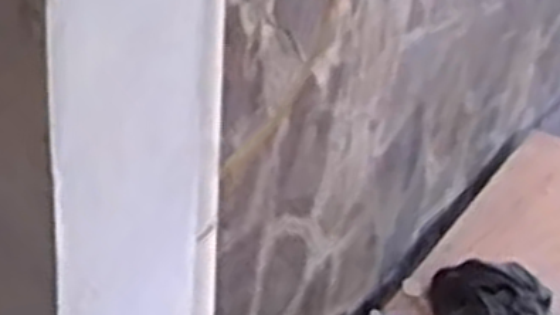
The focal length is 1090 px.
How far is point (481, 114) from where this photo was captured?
196.1cm

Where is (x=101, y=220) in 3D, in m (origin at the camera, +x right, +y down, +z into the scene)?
(-0.124, 0.044, 0.748)

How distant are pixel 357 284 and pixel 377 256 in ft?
0.271

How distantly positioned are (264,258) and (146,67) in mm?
685

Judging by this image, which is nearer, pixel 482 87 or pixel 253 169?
pixel 253 169

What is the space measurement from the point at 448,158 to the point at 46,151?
1.302 m

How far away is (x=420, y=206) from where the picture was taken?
1.875m

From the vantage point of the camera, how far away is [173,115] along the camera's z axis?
77.2 centimetres

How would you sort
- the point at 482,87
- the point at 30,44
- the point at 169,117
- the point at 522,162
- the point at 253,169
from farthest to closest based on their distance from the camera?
the point at 522,162 > the point at 482,87 > the point at 253,169 > the point at 169,117 > the point at 30,44

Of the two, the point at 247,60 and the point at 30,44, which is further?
the point at 247,60

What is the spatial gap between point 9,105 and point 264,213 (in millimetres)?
648

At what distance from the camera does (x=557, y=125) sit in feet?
8.342

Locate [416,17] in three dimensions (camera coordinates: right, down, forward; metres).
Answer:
(0.183, -0.188, 1.477)

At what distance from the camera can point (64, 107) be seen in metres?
0.653

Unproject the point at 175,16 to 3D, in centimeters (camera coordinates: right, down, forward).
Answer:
(-6.8, -9.2, 70.7)

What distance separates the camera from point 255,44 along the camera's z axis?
1095 millimetres

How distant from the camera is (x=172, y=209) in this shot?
33.10 inches

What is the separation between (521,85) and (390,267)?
486mm

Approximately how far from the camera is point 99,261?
2.542 feet

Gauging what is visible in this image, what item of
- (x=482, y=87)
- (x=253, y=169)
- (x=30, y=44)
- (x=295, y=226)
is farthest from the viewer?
(x=482, y=87)

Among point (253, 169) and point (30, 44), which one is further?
point (253, 169)

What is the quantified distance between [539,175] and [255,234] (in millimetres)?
982

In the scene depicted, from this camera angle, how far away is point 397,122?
1562mm
